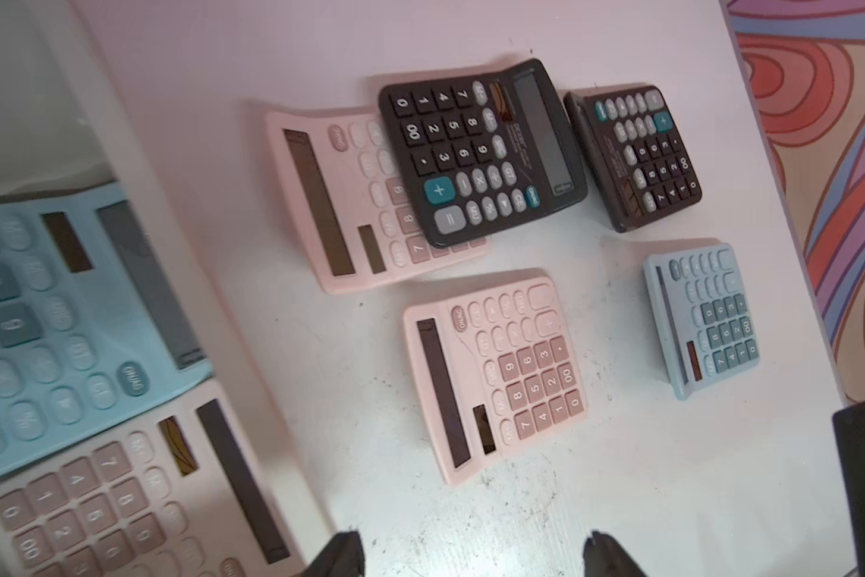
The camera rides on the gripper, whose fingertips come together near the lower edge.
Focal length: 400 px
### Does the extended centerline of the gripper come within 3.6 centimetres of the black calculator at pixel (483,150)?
no

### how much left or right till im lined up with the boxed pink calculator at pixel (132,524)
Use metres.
left: 0.193 metres

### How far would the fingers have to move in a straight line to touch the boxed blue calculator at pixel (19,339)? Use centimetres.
24.4 centimetres

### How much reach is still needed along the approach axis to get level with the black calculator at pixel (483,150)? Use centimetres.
27.8 centimetres

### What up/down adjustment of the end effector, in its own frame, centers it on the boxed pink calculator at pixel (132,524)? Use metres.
down: 0.106 metres

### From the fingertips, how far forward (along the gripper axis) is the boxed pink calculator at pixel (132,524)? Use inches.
3.7 inches

